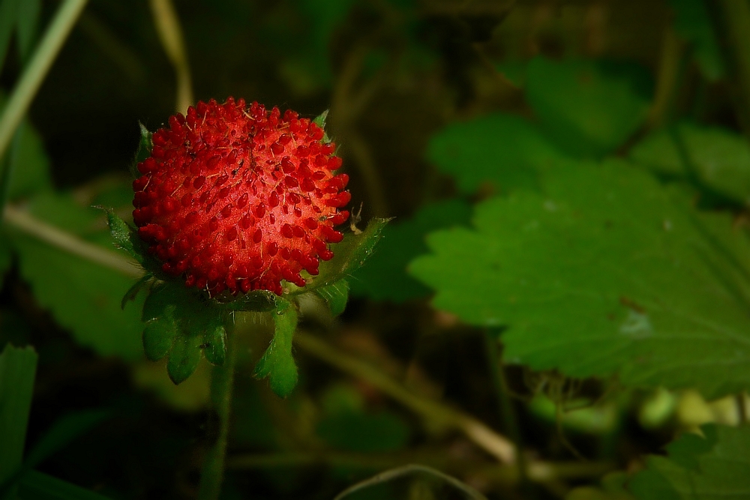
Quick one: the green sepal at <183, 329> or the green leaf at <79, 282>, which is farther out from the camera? the green leaf
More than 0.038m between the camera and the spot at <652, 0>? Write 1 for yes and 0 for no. 1
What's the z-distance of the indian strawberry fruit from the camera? 0.051m
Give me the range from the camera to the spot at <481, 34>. 0.077m
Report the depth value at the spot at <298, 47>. 0.093m
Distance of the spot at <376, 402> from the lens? 0.084m
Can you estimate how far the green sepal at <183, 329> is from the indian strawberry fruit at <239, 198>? 0.007m
